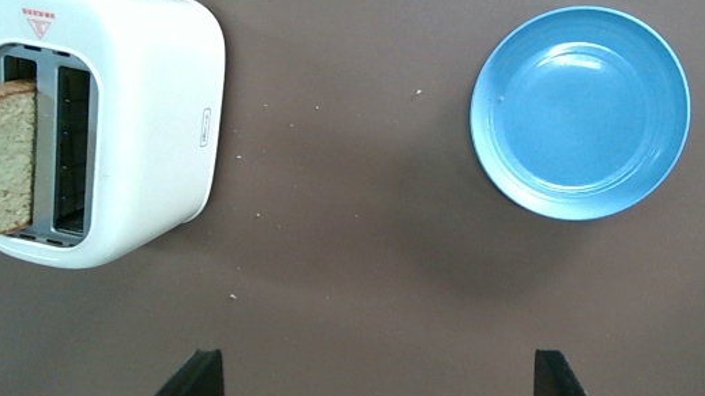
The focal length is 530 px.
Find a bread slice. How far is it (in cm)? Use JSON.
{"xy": [6, 113], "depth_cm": 36.4}
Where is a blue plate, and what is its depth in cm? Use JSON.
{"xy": [580, 106], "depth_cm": 50.1}
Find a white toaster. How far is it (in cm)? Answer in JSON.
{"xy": [124, 59], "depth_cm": 37.6}
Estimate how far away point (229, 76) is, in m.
0.532
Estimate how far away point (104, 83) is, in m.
0.374
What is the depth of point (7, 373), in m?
0.631
